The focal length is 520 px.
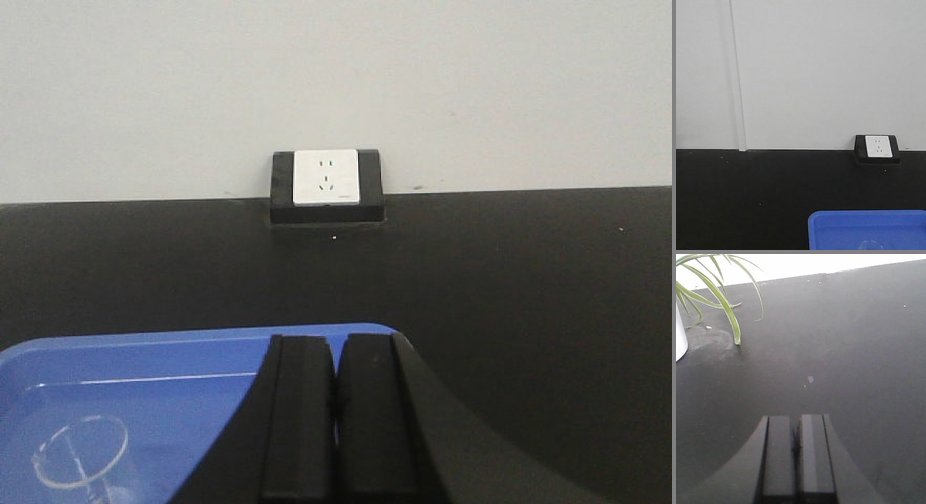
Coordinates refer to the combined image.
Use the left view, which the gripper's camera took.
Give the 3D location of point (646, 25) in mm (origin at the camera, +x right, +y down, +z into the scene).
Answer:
(382, -258, 645)

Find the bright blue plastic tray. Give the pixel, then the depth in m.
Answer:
[190, 367], 0.423 m

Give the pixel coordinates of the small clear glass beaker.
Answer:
[79, 454]

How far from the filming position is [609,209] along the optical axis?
26.91 inches

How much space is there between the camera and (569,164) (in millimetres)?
731

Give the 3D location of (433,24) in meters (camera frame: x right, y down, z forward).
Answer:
(0.120, -0.260, 0.645)

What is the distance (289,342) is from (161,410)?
0.34 metres

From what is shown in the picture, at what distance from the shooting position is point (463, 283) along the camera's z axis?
1.773 ft

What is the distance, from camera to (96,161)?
2.374 ft

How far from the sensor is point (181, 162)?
725 millimetres

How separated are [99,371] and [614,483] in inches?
15.08

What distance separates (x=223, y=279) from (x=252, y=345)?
15.5cm

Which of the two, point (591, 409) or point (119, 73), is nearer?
point (591, 409)

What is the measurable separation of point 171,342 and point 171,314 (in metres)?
0.09

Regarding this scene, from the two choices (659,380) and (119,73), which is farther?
(119,73)

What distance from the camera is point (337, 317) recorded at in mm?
496

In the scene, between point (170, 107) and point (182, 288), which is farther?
point (170, 107)

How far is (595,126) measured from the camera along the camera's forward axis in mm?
706

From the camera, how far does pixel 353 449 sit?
0.263 feet
